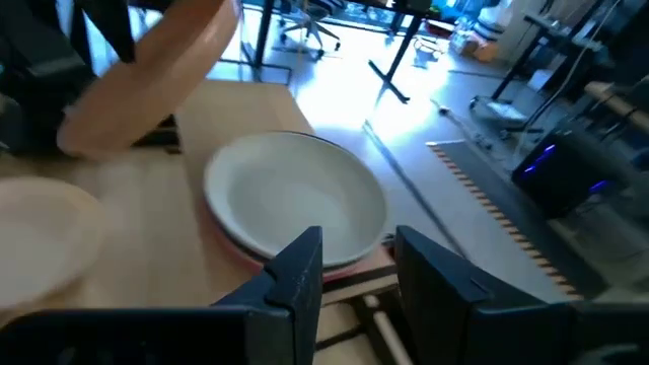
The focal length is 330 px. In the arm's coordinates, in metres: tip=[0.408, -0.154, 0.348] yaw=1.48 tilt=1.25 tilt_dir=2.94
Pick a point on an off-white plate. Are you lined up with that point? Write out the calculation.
Off-white plate: pixel (287, 183)
Spot straight below the gripper: below the picture
Gap right in the picture ≈ -0.011 m
Gap up in the picture ≈ 0.216 m
Picture right, in the arm's axes = (cos(yaw), sin(yaw)) = (cos(1.48), sin(1.48)) = (0.091, 0.996)
Picture up, in the arm's axes = (-sin(yaw), cos(yaw)) = (-0.996, 0.091)
Move = gap right × picture right + gap up × picture up = -0.011 × (0.091, 0.996) + 0.216 × (-0.996, 0.091) = (-0.216, 0.009) m
New position = tip + move = (0.408, -0.154) + (-0.216, 0.009) = (0.192, -0.145) m
Length of the move = √((-0.216)² + 0.009²) = 0.216 m
Lined up (within 0.02 m)? 0.216 ≥ 0.02, so no
